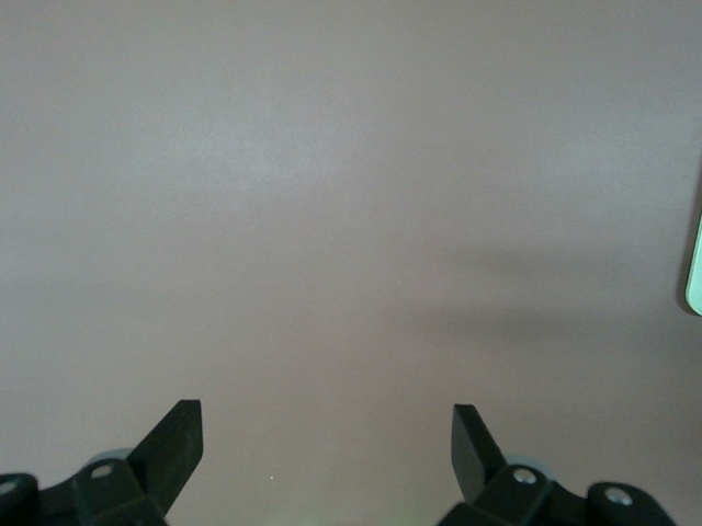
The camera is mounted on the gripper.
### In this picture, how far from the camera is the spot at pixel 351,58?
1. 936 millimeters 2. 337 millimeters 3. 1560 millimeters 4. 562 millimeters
4. 562 millimeters

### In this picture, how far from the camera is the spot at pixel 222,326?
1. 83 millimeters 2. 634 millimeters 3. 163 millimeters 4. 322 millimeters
2. 634 millimeters

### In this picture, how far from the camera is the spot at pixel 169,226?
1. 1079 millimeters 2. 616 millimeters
2. 616 millimeters

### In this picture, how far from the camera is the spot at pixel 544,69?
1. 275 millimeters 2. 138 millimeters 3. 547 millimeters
3. 547 millimeters

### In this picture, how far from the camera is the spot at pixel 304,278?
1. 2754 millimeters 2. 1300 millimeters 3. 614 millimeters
3. 614 millimeters

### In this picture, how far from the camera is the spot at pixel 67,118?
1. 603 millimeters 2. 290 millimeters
1. 603 millimeters

